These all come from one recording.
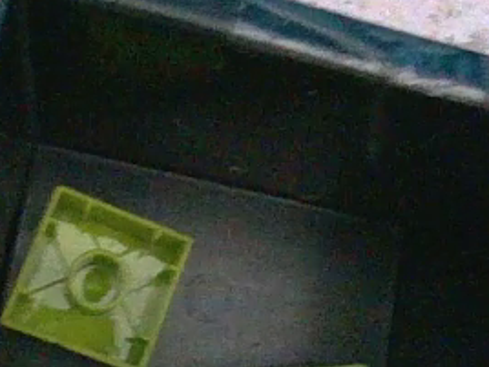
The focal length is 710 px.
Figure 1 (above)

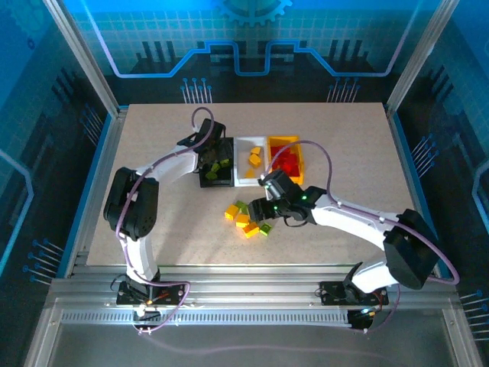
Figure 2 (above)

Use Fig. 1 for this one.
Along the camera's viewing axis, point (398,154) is 14cm out.
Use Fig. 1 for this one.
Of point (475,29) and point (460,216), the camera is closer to point (460,216).
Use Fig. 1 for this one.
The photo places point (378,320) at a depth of 18cm.
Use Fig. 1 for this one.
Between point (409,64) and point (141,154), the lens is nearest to point (409,64).
